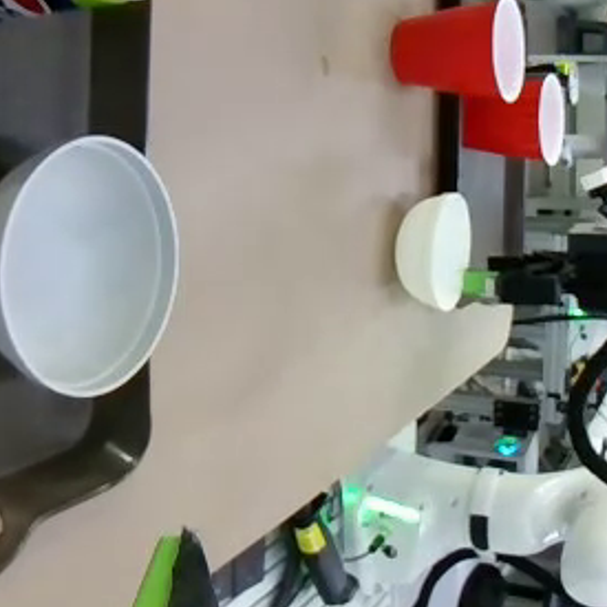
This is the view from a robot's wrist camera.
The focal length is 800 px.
Prompt: Estimate the actual length of the red cup at <460, 49>. No need to be exact. Answer in a sentence.
Response: The estimated length of the red cup at <460, 49> is 124 mm.

Prompt: Tell me the distance from the viewpoint to the white bowl at <71, 263>. No need to be exact. Answer in a sentence.
Response: The distance from the camera to the white bowl at <71, 263> comes out to 366 mm.

Prompt: Quick one: is the red cup at <460, 49> under 32 mm wide? Reply YES or NO.
Response: NO

